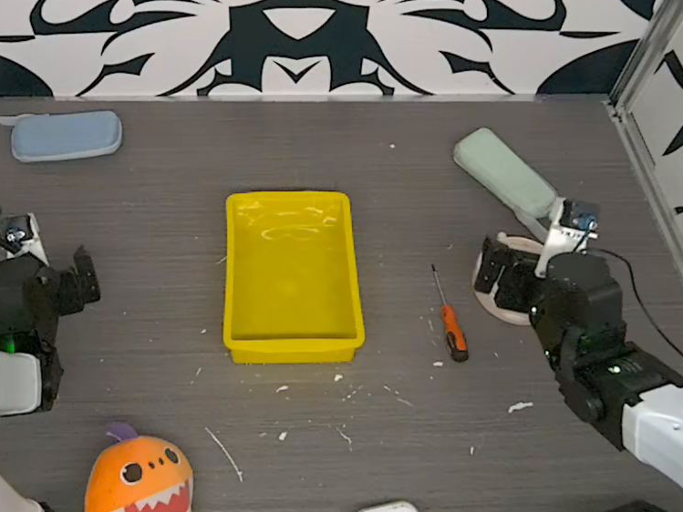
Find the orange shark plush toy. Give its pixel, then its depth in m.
(139, 495), 0.735 m
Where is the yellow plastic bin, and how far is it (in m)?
(292, 291), 1.004 m
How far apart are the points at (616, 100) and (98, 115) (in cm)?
92.8
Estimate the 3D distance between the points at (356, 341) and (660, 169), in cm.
69.0
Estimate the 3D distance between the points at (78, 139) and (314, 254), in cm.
43.7
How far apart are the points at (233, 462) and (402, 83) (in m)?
0.722
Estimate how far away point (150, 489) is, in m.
0.742
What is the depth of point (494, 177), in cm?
109.3
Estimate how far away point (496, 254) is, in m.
0.779
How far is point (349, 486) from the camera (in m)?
0.829
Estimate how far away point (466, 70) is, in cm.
124.5
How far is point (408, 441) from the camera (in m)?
0.863
